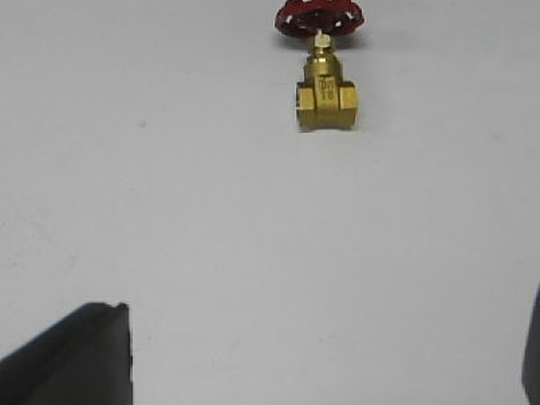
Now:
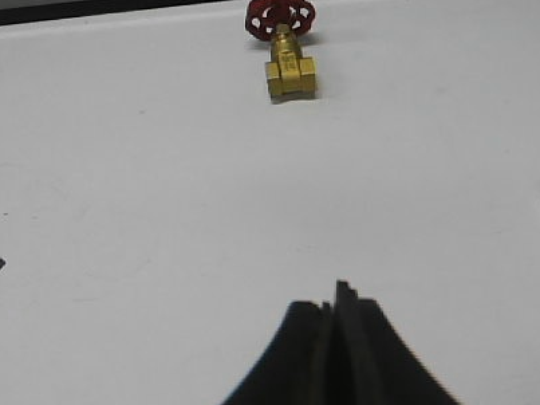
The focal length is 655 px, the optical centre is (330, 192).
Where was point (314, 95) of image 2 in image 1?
[350, 128]
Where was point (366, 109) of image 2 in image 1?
[409, 152]
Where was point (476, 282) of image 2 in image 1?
[512, 403]
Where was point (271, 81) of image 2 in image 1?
[303, 110]
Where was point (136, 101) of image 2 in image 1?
[136, 105]
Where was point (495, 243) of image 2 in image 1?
hidden
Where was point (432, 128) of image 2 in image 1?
[481, 189]
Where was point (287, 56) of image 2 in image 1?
[325, 82]
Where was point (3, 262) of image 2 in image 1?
out of view
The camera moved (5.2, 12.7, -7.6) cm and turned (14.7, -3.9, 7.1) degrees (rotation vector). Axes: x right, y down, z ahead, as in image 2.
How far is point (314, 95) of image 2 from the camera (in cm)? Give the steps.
Same point in image 1: (350, 128)
Lens distortion: small
Corrected for the turn = (350, 128) rotated by (-14.7, 3.9, -7.1) degrees = (398, 292)
Parallax in y = 292 − 95 = 197 px
Pixels from centre = 292 − 192 = 100 px
Depth = (focal length × move down − pixels from centre × move ahead) / parallax = (655 × 12.7 − 100 × (-7.6)) / 197 = (8318.5 − (-760)) / 197 = 9078.5 / 197 = 46.1 cm
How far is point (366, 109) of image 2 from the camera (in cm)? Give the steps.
Same point in image 1: (409, 152)
Lens distortion: small
Corrected for the turn = (409, 152) rotated by (-14.7, 3.9, -7.1) degrees = (461, 309)
Parallax in y = 309 − 109 = 200 px
Pixels from centre = 309 − 192 = 117 px
Depth = (focal length × move down − pixels from centre × move ahead) / parallax = (655 × 12.7 − 117 × (-7.6)) / 200 = (8318.5 − (-889.2)) / 200 = 9207.7 / 200 = 46.0 cm
